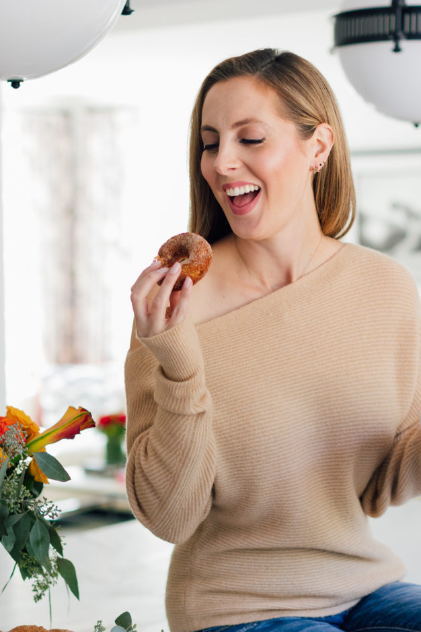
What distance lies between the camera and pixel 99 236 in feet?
25.4

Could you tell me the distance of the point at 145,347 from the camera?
137 cm

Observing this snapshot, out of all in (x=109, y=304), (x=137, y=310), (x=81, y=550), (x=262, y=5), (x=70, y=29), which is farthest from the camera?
(x=109, y=304)

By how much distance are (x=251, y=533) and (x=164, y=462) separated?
0.19 metres

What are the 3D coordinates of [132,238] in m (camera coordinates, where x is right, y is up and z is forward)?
(-0.56, 0.54, 7.99)

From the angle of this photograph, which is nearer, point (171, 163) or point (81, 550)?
point (81, 550)

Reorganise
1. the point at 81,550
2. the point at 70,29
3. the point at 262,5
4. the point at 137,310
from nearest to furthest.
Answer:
the point at 70,29
the point at 137,310
the point at 81,550
the point at 262,5

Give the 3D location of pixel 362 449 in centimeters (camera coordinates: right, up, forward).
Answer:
(21, -18, 152)

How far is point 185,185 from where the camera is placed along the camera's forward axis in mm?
7931

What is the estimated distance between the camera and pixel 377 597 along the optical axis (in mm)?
1499

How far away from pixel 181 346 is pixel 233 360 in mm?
176

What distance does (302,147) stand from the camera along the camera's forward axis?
1539 millimetres

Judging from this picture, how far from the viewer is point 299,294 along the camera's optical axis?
1.54 metres

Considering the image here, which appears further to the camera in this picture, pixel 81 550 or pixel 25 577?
pixel 81 550

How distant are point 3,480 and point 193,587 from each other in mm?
316

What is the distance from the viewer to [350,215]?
1.67 m

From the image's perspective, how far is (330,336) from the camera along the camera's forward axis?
5.01ft

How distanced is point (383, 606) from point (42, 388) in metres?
5.98

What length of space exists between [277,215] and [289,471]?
0.34 meters

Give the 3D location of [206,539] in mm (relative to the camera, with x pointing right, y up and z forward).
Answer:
(-5, -297, 1480)

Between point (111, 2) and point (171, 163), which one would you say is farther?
point (171, 163)

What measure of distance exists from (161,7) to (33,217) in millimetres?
4142

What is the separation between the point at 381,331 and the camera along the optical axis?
158 cm
